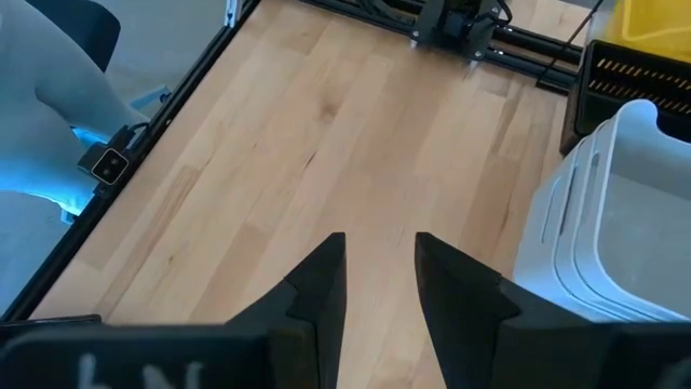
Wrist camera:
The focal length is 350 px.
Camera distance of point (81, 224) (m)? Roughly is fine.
0.48

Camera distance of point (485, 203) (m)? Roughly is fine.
0.50

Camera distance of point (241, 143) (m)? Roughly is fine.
0.54

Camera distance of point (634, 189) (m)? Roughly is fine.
0.31

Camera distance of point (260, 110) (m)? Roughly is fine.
0.56

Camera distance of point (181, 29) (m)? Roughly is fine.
1.67

